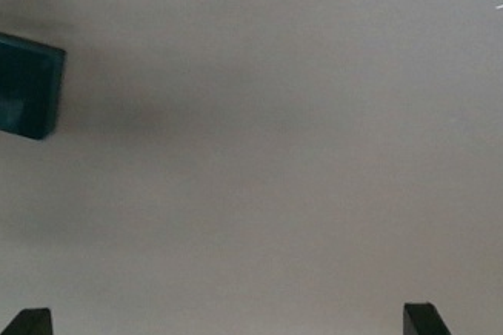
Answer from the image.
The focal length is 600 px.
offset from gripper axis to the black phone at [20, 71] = Left: 19.5 centimetres and up: 4.5 centimetres
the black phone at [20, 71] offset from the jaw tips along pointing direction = 34.6 centimetres
